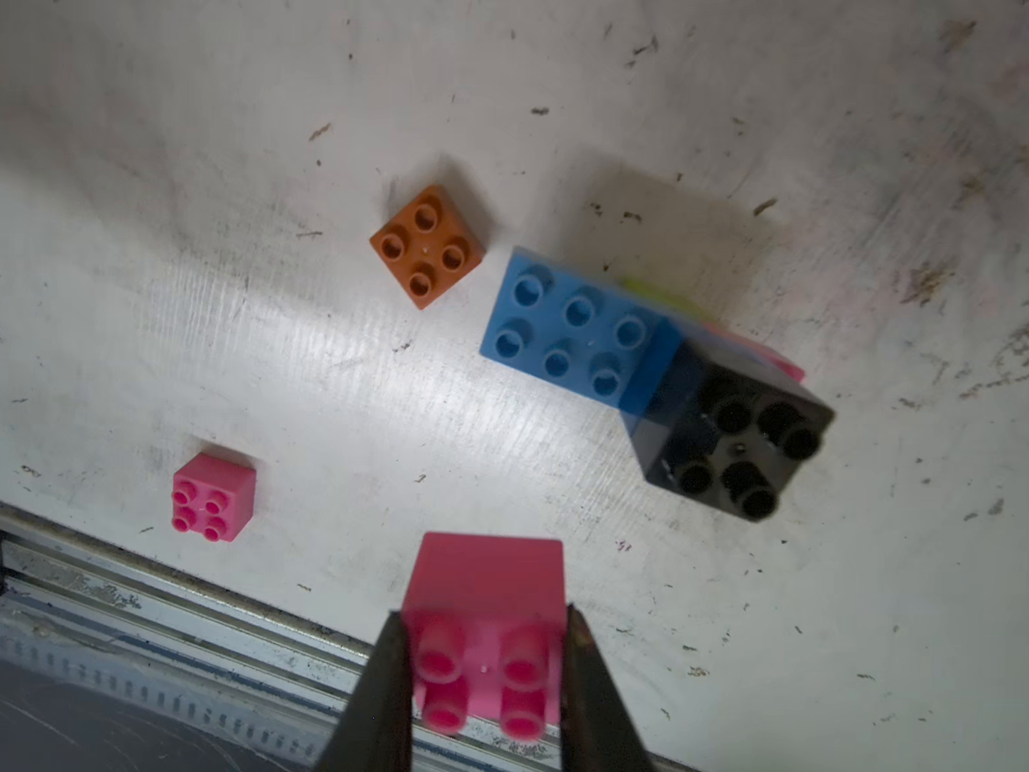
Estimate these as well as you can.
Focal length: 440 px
how far the pink brick near (486, 577) from the orange brick near (427, 246) -> The distance of the pink brick near (486, 577) from the orange brick near (427, 246) is about 0.118 m.
is the orange brick near (427, 246) thinner than 0.06 m across -> yes
I need to know which of the pink brick near (486, 577) and the orange brick near (427, 246) is farther from the camera. -> Measured from the camera, the farther of the pink brick near (486, 577) and the orange brick near (427, 246) is the orange brick.
